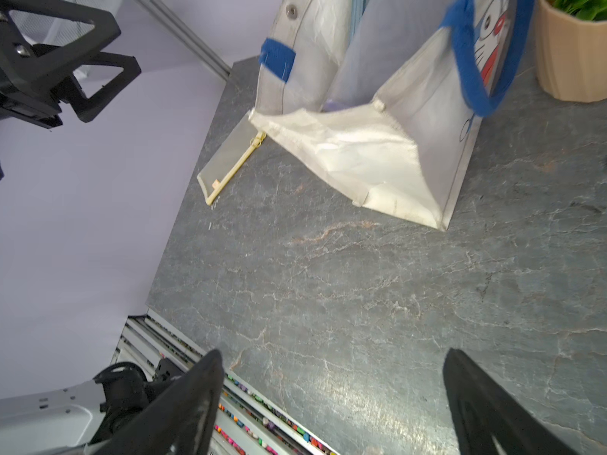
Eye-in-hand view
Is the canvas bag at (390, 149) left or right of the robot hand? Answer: right
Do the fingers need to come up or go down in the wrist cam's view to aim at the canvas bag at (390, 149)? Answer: up
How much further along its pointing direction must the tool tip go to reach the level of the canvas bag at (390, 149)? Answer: ~17.4 centimetres
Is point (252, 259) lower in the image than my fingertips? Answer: no
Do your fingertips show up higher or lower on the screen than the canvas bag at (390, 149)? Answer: lower
